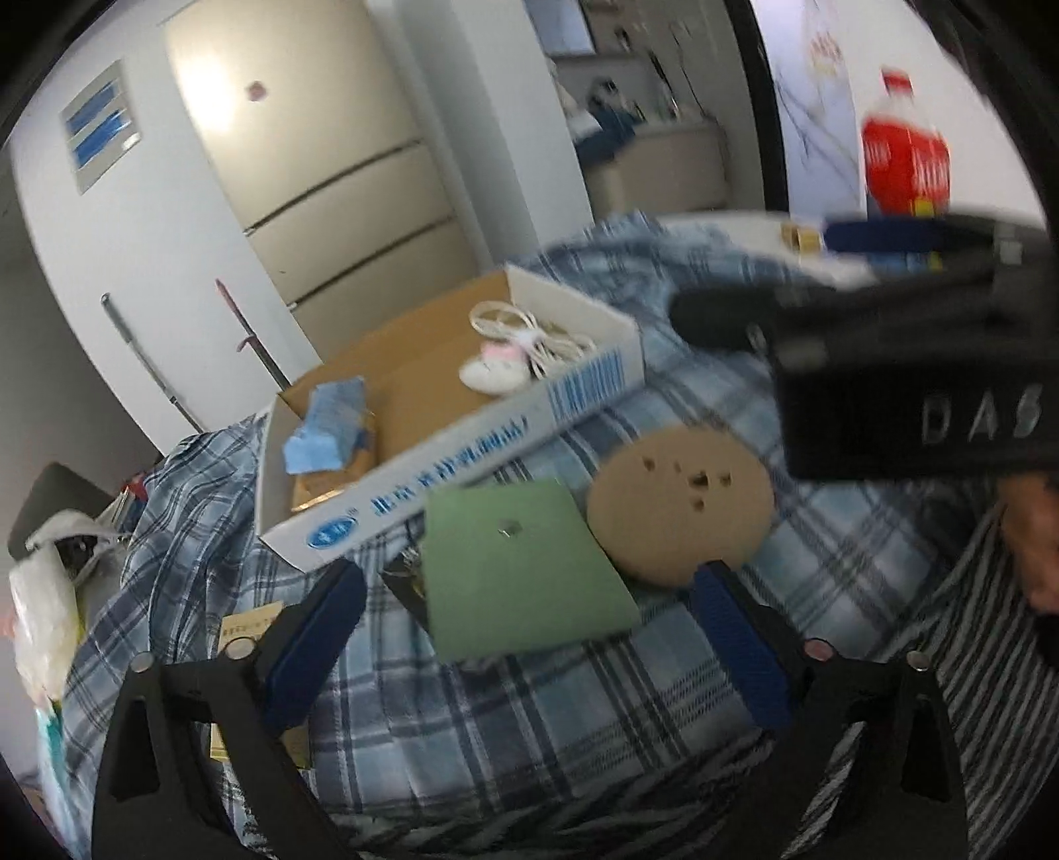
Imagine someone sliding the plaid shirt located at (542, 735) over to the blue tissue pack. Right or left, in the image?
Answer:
left
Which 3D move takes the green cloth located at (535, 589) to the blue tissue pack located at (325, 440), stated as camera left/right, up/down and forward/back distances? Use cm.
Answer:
12.1 left, 5.3 up, 8.3 forward
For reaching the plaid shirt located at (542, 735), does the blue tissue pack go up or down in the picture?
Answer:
down
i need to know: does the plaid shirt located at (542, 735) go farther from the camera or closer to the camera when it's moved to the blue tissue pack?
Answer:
farther
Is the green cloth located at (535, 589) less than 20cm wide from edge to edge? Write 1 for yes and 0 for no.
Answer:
1
